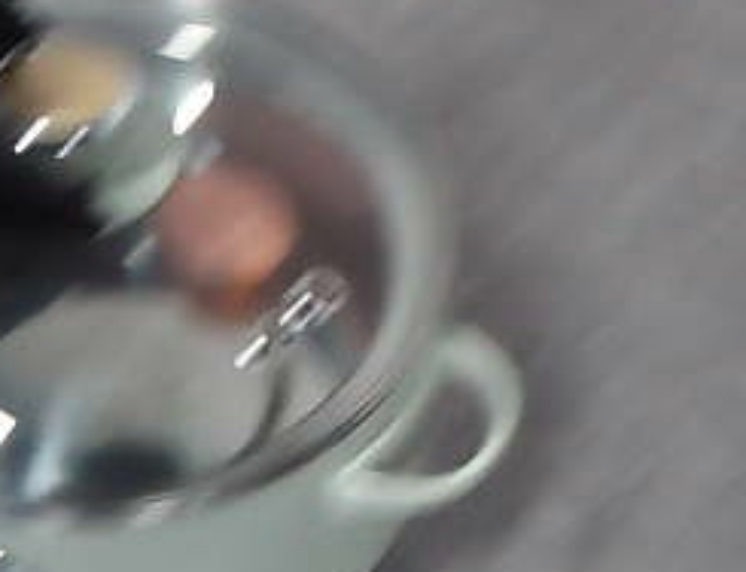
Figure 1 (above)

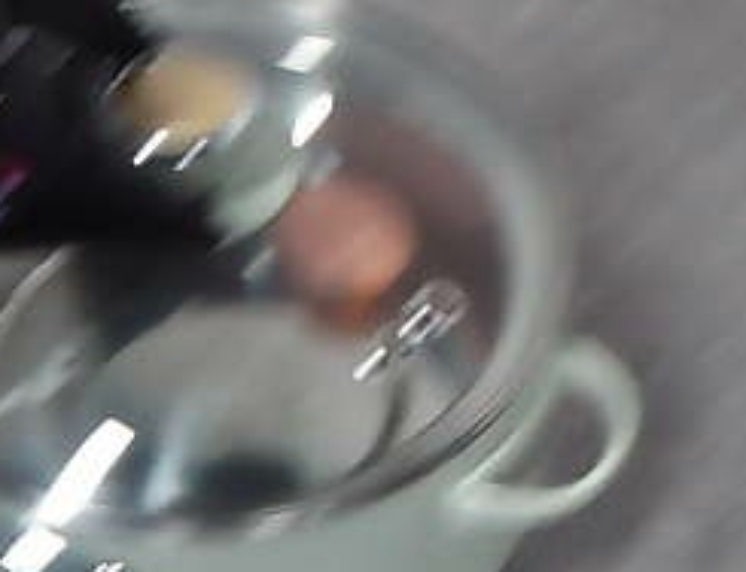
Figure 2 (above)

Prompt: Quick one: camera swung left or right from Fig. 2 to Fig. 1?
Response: right

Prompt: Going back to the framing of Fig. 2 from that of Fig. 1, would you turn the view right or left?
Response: left

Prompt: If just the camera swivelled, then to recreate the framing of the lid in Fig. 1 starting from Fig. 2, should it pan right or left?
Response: right

